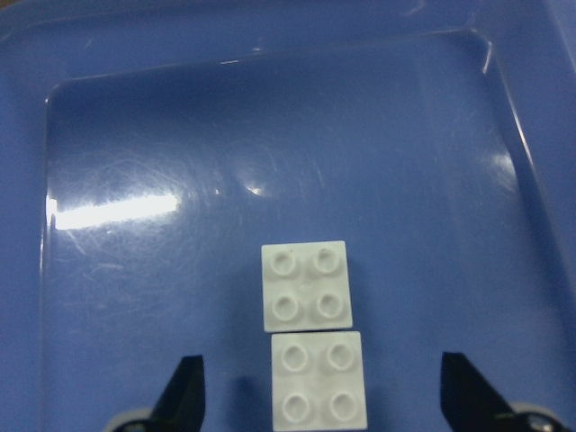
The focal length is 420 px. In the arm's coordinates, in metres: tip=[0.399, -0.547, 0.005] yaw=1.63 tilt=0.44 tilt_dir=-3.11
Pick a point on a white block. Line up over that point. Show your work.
White block: pixel (317, 366)
Going straight down, the gripper lands at: (320, 366)
Error right in the image ≈ -0.002 m
Error up in the image ≈ 0.000 m
Image right, in the arm's axes = (cos(yaw), sin(yaw)) = (cos(1.63), sin(1.63)) = (-0.059, 0.998)
Image up, in the arm's axes = (-sin(yaw), cos(yaw)) = (-0.998, -0.059)
Move = error right × image right + error up × image up = -0.002 × (-0.059, 0.998) + 0.000 × (-0.998, -0.059) = (0.000, -0.002) m
Goal = tip + move = (0.399, -0.547) + (0.000, -0.002) = (0.399, -0.549) m
Length of the move = √(0.000² + (-0.002)²) = 0.002 m
Lined up before the move (within 0.02 m)? 0.002 < 0.02, so yes
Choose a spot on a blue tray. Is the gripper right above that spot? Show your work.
Blue tray: pixel (402, 130)
Going straight down, the gripper lands at: (320, 366)
Error right in the image ≈ 0.042 m
Error up in the image ≈ 0.103 m
Image right, in the arm's axes = (cos(yaw), sin(yaw)) = (cos(1.63), sin(1.63)) = (-0.059, 0.998)
Image up, in the arm's axes = (-sin(yaw), cos(yaw)) = (-0.998, -0.059)
Move = error right × image right + error up × image up = 0.042 × (-0.059, 0.998) + 0.103 × (-0.998, -0.059) = (-0.105, 0.036) m
Goal = tip + move = (0.399, -0.547) + (-0.105, 0.036) = (0.294, -0.511) m
Length of the move = √((-0.105)² + 0.036²) = 0.111 m
Lined up (within 0.02 m)? 0.111 ≥ 0.02, so no
